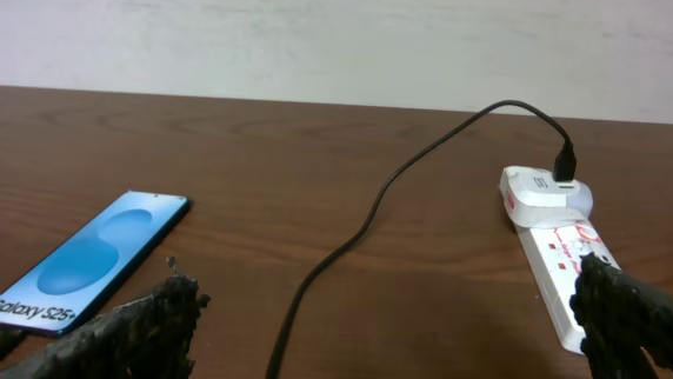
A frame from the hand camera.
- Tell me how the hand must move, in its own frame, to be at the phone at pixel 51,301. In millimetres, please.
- left: 233 millimeters / down: 131 millimeters / forward: 134 millimeters
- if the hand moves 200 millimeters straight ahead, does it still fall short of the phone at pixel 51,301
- no
